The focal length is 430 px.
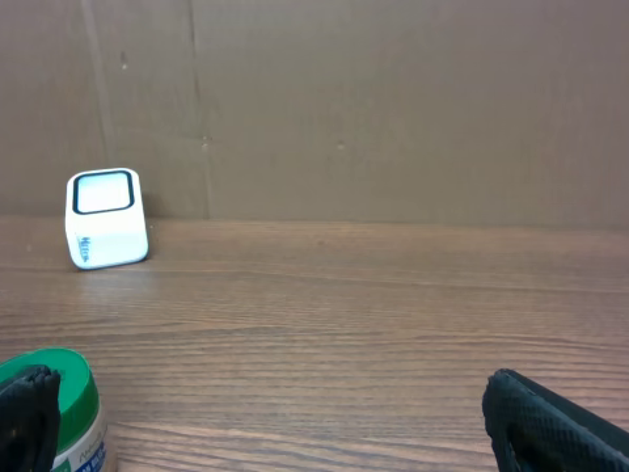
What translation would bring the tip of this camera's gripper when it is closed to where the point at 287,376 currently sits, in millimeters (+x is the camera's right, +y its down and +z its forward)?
(-15, 82, 256)

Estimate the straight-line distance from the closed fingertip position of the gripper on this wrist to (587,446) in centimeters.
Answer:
5.6

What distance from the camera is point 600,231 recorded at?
632mm

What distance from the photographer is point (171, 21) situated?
0.527 metres

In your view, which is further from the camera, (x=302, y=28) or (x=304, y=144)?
(x=304, y=144)

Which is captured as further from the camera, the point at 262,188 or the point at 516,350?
the point at 262,188

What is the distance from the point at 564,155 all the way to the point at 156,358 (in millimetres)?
567

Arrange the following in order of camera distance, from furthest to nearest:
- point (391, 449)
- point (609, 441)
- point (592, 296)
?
1. point (592, 296)
2. point (391, 449)
3. point (609, 441)

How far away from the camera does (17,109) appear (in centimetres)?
58.0

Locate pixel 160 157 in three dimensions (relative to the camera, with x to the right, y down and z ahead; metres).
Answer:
(-0.226, -0.114, 0.607)

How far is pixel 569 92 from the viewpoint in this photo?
0.557 metres

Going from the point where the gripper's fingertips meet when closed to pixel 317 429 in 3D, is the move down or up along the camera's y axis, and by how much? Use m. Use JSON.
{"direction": "down", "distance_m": 0.104}

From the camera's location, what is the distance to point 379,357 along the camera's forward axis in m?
0.377

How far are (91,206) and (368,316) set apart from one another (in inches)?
13.85

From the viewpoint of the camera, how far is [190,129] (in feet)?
1.926

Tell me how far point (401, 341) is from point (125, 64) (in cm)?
49.2

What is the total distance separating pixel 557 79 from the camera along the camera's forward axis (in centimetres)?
55.1

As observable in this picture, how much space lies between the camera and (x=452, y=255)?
1.813 feet

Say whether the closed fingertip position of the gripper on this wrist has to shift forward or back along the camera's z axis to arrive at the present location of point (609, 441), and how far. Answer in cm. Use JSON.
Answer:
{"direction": "back", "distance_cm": 2.8}

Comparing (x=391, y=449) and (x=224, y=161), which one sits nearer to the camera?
(x=391, y=449)

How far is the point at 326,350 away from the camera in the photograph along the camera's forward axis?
1.250 ft

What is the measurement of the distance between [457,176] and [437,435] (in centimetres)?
39.4

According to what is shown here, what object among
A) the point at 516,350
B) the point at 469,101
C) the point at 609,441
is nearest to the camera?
the point at 609,441

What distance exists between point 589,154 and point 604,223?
0.369 ft

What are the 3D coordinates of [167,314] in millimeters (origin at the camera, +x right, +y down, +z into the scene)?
(-150, 79, 421)

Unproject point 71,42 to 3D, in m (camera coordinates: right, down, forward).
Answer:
(-0.324, -0.258, 0.538)

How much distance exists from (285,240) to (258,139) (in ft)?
0.482
